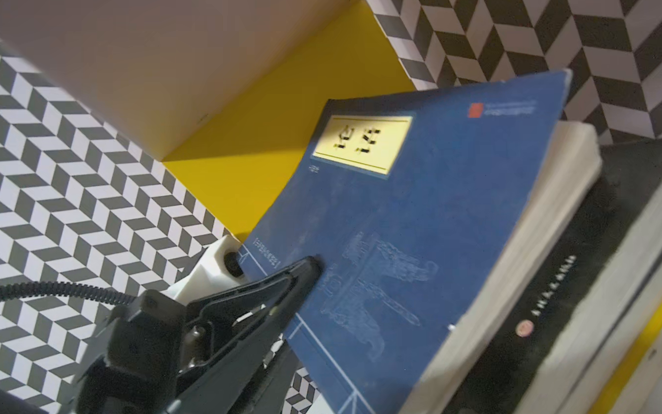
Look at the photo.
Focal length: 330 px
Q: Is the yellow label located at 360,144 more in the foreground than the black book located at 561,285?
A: no
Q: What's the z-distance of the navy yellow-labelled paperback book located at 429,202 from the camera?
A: Looking through the camera, the navy yellow-labelled paperback book located at 429,202 is about 144 mm away.
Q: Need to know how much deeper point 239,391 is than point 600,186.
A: The depth offset of point 239,391 relative to point 600,186 is 28 mm.
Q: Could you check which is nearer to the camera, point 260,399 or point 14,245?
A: Weighing point 260,399 against point 14,245 for camera distance, the nearer is point 260,399.
